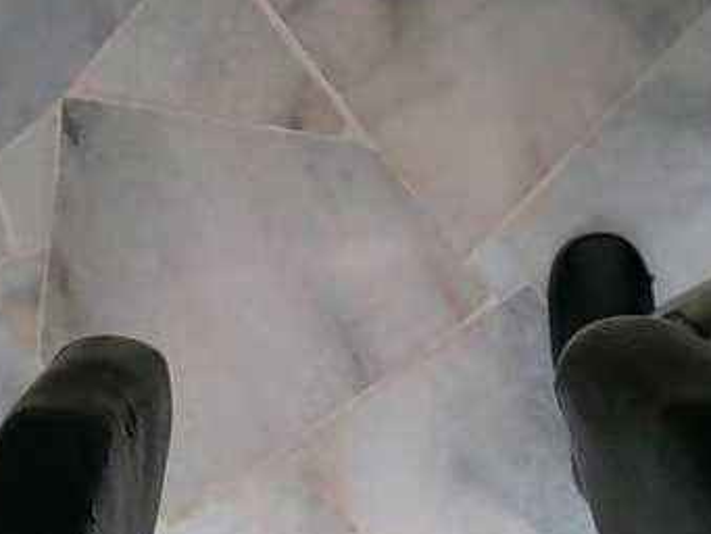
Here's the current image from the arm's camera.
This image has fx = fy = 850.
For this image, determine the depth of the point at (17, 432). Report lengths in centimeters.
about 7.1 centimeters
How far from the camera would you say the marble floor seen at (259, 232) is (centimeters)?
about 62.5 centimeters
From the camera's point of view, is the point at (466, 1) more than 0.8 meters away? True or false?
false
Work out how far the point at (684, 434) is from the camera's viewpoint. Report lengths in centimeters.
about 7.6 centimeters
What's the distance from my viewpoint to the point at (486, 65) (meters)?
about 0.607 meters
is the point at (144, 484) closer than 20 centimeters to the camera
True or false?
true
